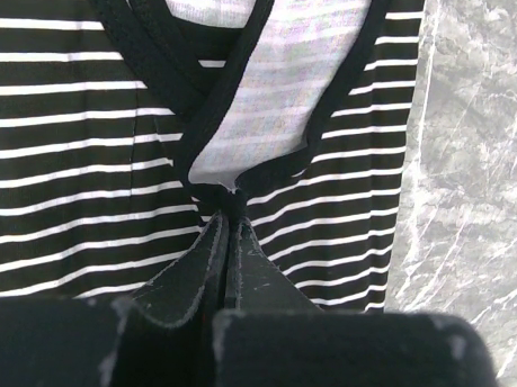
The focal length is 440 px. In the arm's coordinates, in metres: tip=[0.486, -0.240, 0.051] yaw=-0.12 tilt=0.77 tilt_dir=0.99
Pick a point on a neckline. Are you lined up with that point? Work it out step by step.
Neckline: pixel (143, 29)
Where the gripper would land if lowered vertically: (211, 207)
Error right in the picture ~ -0.023 m
Error up in the picture ~ 0.065 m
Picture right, in the arm's axes = (cos(yaw), sin(yaw)) = (cos(-0.12), sin(-0.12)) = (0.993, -0.120)
Picture up, in the arm's axes = (-sin(yaw), cos(yaw)) = (0.120, 0.993)
Move = error right * picture right + error up * picture up = -0.023 * (0.993, -0.120) + 0.065 * (0.120, 0.993) = (-0.015, 0.067) m
Goal = tip + move = (0.486, -0.240) + (-0.015, 0.067) = (0.471, -0.173) m
Distance to move = sqrt((-0.015)**2 + 0.067**2) = 0.069 m
Lined up (within 0.02 m)? 0.069 >= 0.02, so no
